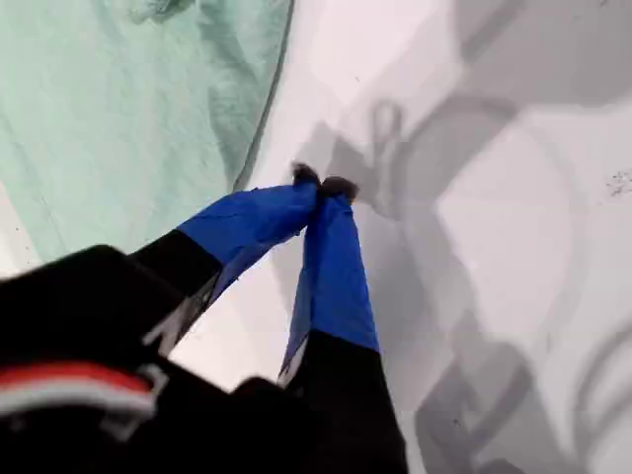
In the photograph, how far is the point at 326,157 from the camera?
0.169 meters

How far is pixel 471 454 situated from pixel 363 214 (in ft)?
0.288

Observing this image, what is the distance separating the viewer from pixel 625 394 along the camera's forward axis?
0.133 m

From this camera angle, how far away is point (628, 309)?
127 mm

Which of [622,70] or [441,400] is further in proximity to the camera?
[441,400]

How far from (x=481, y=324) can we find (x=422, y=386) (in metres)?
0.033

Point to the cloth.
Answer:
[119,110]

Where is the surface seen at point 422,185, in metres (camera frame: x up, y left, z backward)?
(0.016, -0.034, -0.153)

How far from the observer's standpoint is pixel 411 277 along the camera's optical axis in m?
0.162

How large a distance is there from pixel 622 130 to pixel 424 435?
11.5 cm

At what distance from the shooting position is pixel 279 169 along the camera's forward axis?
181mm

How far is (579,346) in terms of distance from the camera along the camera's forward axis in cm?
13.6

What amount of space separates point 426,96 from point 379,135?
1.9 cm

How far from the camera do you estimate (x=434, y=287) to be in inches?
6.22

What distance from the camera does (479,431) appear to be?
0.160 meters

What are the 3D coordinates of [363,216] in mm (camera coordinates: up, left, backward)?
(7, -17, -166)
